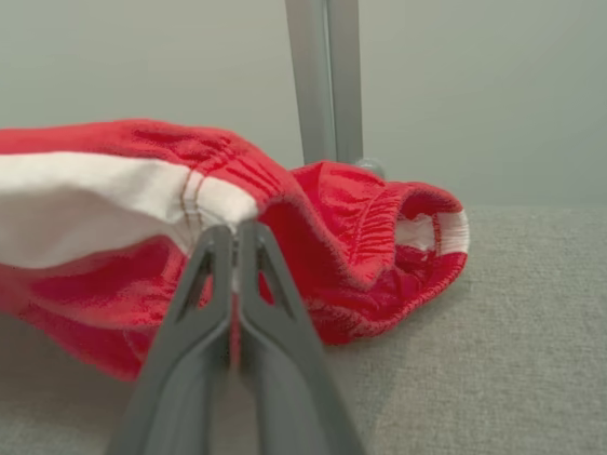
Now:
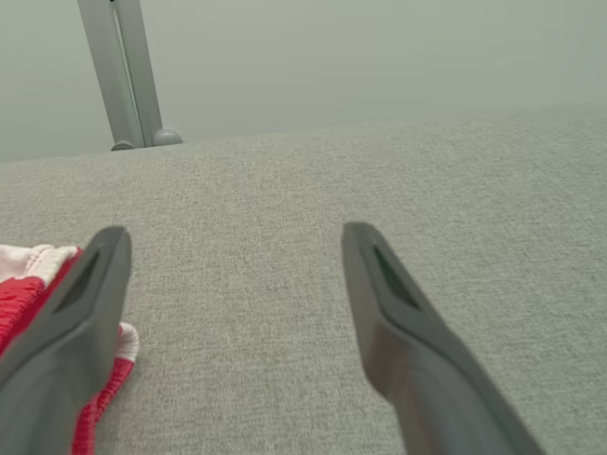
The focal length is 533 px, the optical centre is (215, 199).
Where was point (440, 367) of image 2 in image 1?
on the gripper
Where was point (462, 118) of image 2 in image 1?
out of view
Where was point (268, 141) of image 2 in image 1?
[565, 227]
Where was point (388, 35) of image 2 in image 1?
out of view
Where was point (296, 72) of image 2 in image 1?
[553, 102]
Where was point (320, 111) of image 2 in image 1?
[578, 153]
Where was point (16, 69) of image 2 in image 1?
[207, 79]
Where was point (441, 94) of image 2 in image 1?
out of view
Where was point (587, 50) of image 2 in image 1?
out of view
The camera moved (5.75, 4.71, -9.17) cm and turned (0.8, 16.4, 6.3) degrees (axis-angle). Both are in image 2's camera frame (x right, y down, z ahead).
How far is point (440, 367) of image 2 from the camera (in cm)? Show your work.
Match in image 1: it moves with the camera, so can't triangulate
Depth ≈ 7.3 cm
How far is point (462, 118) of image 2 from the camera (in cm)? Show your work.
Match in image 1: out of view, so can't triangulate
Depth ≈ 40.7 cm
